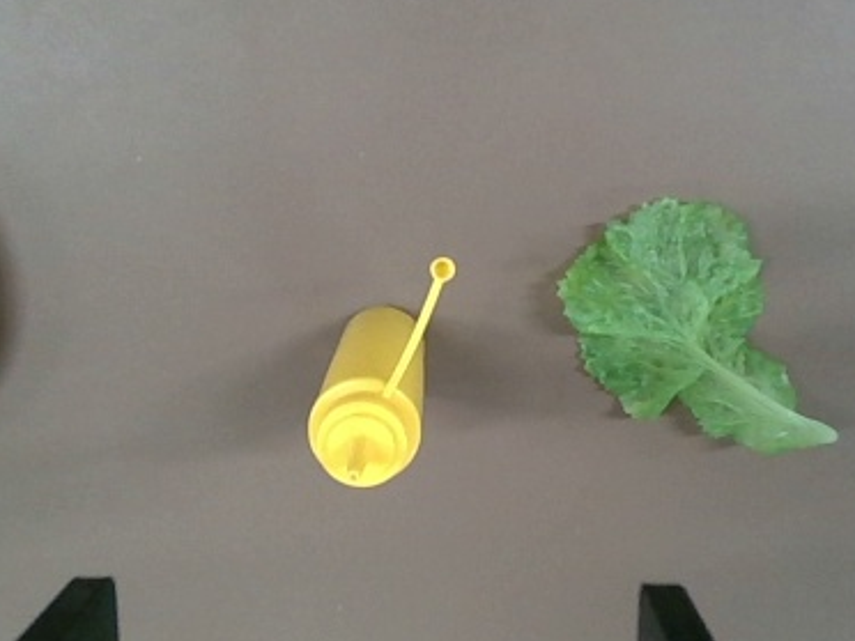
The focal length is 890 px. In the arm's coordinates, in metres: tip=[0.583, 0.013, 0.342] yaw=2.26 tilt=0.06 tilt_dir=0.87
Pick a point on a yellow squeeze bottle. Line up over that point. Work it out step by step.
Yellow squeeze bottle: pixel (364, 426)
Going straight down, the gripper lands at: (413, 281)
Error right in the image ~ -0.019 m
Error up in the image ~ -0.032 m
Image right, in the arm's axes = (cos(yaw), sin(yaw)) = (cos(2.26), sin(2.26)) = (-0.636, 0.772)
Image up, in the arm's axes = (-sin(yaw), cos(yaw)) = (-0.772, -0.636)
Move = error right * image right + error up * image up = -0.019 * (-0.636, 0.772) + (-0.032) * (-0.772, -0.636) = (0.037, 0.006) m
Target = tip + move = (0.583, 0.013) + (0.037, 0.006) = (0.620, 0.019) m
Distance to move = sqrt(0.037**2 + 0.006**2) = 0.037 m
Lined up to begin with (within 0.02 m)? 0.037 >= 0.02, so no
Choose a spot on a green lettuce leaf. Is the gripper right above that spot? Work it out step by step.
Green lettuce leaf: pixel (660, 299)
Going straight down, the gripper lands at: (413, 281)
Error right in the image ~ 0.136 m
Error up in the image ~ -0.008 m
Image right, in the arm's axes = (cos(yaw), sin(yaw)) = (cos(2.26), sin(2.26)) = (-0.636, 0.772)
Image up, in the arm's axes = (-sin(yaw), cos(yaw)) = (-0.772, -0.636)
Move = error right * image right + error up * image up = 0.136 * (-0.636, 0.772) + (-0.008) * (-0.772, -0.636) = (-0.080, 0.110) m
Target = tip + move = (0.583, 0.013) + (-0.080, 0.110) = (0.503, 0.123) m
Distance to move = sqrt((-0.080)**2 + 0.110**2) = 0.136 m
Lined up (within 0.02 m)? 0.136 >= 0.02, so no
